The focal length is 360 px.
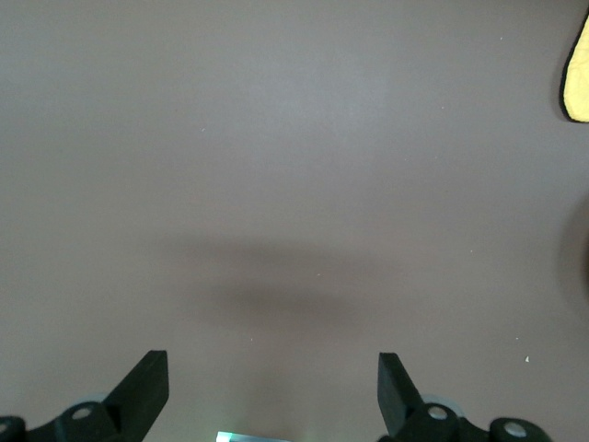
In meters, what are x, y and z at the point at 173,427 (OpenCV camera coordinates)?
(-0.226, 0.370, 0.645)

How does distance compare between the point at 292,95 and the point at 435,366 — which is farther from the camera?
the point at 435,366

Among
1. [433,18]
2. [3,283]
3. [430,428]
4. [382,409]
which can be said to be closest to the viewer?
[430,428]

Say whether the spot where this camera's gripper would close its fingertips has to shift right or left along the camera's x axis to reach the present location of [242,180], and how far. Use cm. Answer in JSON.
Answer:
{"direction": "left", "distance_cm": 7.7}

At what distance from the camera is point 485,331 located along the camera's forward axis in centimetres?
60.6

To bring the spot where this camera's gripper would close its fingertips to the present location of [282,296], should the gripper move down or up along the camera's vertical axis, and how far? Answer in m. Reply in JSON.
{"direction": "down", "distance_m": 0.058}

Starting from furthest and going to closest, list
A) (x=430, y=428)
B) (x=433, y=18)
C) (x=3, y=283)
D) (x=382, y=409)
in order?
1. (x=3, y=283)
2. (x=433, y=18)
3. (x=382, y=409)
4. (x=430, y=428)

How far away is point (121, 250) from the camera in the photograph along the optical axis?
591 millimetres

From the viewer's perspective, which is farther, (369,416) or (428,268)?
(369,416)

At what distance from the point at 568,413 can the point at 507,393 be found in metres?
0.115

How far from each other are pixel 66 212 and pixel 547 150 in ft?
2.547

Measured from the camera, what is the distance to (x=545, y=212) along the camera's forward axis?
0.569 metres

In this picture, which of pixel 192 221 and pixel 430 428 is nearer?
pixel 430 428

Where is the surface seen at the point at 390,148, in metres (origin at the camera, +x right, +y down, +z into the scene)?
(0.145, -0.118, 0.553)

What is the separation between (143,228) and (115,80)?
0.234 metres

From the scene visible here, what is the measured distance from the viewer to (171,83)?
0.545m

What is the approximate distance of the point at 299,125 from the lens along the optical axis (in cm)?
55.1

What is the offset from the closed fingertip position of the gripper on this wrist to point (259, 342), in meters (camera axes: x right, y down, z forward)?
(-0.054, 0.140, 0.450)

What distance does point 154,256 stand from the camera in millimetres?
592

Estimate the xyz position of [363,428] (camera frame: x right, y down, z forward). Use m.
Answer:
(0.120, 0.368, 0.640)

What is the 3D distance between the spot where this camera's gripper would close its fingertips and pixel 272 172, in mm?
426

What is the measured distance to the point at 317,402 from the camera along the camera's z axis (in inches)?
24.91

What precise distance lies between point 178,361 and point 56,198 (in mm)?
340

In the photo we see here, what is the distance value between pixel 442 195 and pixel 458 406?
38.0cm

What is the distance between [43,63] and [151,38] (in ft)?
0.567

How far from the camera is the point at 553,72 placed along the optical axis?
535mm

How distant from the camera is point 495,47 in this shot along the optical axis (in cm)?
53.0
